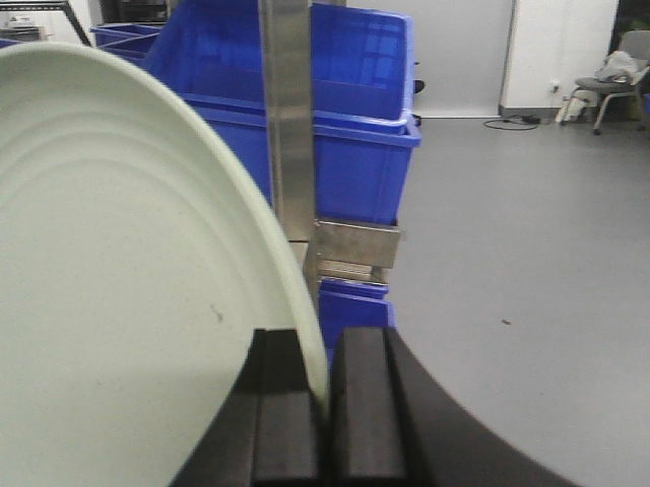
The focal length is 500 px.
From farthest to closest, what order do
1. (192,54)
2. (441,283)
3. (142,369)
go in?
(441,283)
(192,54)
(142,369)

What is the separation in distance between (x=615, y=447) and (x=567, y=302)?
696 mm

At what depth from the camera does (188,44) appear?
0.91 metres

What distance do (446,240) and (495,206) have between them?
51.8 centimetres

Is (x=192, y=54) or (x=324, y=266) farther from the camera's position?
(x=192, y=54)

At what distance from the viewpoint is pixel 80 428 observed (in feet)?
0.52

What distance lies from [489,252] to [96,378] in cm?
231.7

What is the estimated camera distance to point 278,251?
0.11 m

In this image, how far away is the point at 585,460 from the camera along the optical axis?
50.80 inches

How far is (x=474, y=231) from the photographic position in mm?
2509

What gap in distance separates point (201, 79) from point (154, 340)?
88.4cm

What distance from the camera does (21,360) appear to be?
0.551 ft

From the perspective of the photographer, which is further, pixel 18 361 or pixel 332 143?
pixel 332 143

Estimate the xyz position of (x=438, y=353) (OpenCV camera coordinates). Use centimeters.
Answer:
(38.3, 42.8, 169.8)

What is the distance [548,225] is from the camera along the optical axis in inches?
99.73

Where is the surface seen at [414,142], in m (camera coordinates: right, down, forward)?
(0.130, -0.121, 0.720)

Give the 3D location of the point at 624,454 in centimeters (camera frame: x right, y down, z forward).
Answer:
(77.1, 58.6, 130.1)

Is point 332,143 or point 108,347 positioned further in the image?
point 332,143

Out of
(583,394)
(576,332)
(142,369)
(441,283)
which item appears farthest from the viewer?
(441,283)

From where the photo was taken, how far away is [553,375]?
157.7 centimetres

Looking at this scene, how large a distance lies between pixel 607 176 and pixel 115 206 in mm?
3449

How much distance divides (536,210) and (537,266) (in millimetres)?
620

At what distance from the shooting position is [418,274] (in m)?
2.17
